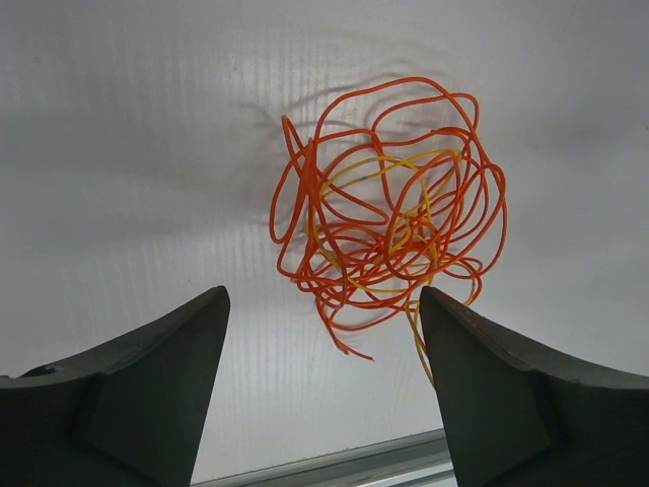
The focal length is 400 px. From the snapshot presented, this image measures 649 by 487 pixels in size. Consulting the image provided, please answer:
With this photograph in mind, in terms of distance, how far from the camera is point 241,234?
0.624 feet

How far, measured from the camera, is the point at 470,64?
190 millimetres

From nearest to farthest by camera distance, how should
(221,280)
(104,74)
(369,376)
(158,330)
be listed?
(158,330) → (104,74) → (221,280) → (369,376)

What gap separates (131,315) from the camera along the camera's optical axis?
0.190 meters

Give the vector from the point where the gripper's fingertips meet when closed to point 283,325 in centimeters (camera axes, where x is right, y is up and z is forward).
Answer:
(-1.4, -2.3, 6.9)

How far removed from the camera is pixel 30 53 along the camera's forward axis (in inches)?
5.55

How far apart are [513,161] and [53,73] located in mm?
219

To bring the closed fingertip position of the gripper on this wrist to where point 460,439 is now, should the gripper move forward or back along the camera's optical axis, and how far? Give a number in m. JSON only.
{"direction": "back", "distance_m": 0.044}

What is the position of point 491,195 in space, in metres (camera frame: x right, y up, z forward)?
(0.102, 0.031, 0.225)

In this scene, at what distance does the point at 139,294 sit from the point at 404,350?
16.0 centimetres

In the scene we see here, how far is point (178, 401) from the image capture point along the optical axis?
4.07 inches

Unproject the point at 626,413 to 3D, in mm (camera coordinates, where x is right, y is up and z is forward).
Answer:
(38, -19, 46)

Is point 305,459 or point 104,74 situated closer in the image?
point 104,74

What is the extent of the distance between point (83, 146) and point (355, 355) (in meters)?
0.177

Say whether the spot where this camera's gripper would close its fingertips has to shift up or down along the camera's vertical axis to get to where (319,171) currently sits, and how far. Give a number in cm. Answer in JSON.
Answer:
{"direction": "up", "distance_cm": 5.4}

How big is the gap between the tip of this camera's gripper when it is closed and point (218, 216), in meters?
0.063

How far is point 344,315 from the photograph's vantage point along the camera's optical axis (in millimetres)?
228

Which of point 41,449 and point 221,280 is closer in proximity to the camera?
point 41,449

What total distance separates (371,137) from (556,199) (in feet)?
0.443

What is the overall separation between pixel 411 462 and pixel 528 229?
0.196 meters

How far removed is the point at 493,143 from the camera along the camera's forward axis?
0.212m

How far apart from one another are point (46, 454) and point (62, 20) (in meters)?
0.143

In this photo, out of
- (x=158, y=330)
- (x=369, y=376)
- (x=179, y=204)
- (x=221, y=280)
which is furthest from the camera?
(x=369, y=376)

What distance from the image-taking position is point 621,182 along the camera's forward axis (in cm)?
25.3

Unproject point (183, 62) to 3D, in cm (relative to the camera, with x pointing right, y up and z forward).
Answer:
(-5.0, 7.3, 15.5)

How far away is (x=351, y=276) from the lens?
21.4 centimetres
